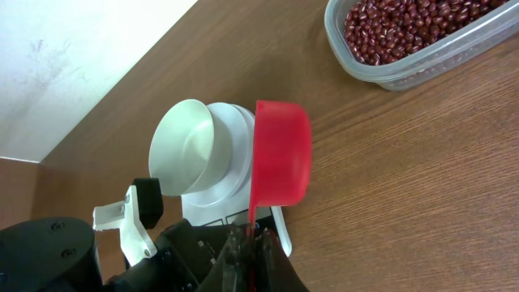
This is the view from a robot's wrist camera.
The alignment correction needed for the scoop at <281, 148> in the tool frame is 0.9 cm right and 2.9 cm up.
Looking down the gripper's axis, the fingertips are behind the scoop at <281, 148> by 1.8 cm.
